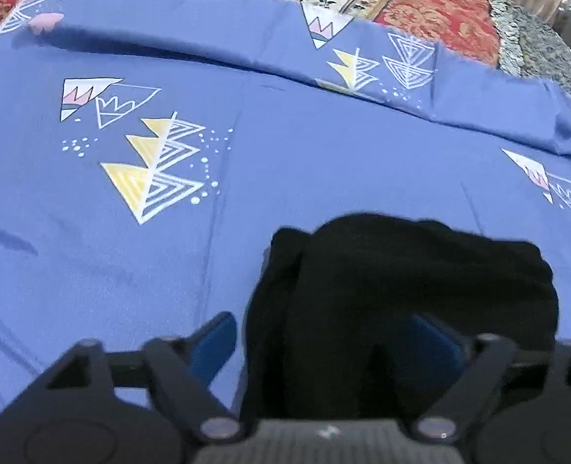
1. whats closer to the camera the point at <226, 142> or the point at <515, 141>
point at <226, 142>
2. Which is nearer to the camera, would you say: the point at <153, 107> or the point at <49, 341>?
point at <49, 341>
3. Range to the point at <121, 65> (m)?
0.409
4. Estimate, in the real 3D scene, the distance from the point at <336, 175> to the point at <226, 142>. (in m)
0.110
5. Quick one: the point at <336, 175> nearer the lens than the point at <100, 286>? Write 1 for yes and 0 for no.
0
